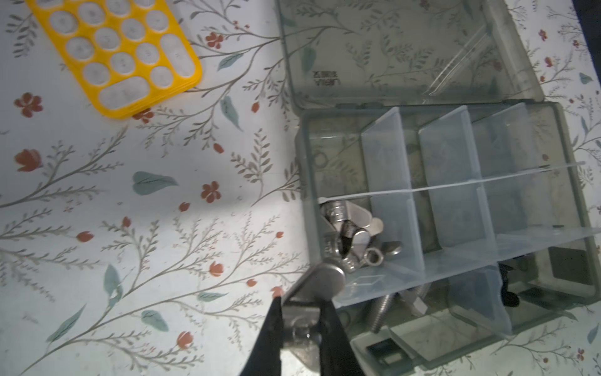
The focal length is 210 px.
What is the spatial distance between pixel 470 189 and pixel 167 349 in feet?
0.914

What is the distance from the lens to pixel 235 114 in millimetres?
194

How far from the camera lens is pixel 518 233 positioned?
0.220m

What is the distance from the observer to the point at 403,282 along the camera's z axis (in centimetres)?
15.4

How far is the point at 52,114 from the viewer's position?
160 mm

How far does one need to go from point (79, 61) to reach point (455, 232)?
0.347 meters

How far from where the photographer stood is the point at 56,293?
150mm

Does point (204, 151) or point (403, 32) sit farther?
point (403, 32)

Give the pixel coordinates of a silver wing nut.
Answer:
[321, 283]

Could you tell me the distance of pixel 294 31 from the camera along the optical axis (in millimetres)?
217

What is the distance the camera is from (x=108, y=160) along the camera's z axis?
166 mm

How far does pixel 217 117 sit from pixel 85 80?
3.69 inches

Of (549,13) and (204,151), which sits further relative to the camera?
(549,13)

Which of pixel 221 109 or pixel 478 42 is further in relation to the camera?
pixel 478 42

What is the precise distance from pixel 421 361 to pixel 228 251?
0.564 ft

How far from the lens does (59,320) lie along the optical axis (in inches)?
5.84

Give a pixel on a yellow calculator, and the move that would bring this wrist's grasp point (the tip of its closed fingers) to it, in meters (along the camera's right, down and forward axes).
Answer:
[113,55], offset (-0.145, -0.147, 0.069)

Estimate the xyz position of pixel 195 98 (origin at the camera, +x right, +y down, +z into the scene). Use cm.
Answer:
(-9.3, -7.4, 18.7)

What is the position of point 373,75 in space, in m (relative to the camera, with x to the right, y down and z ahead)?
(0.081, -0.116, 0.234)
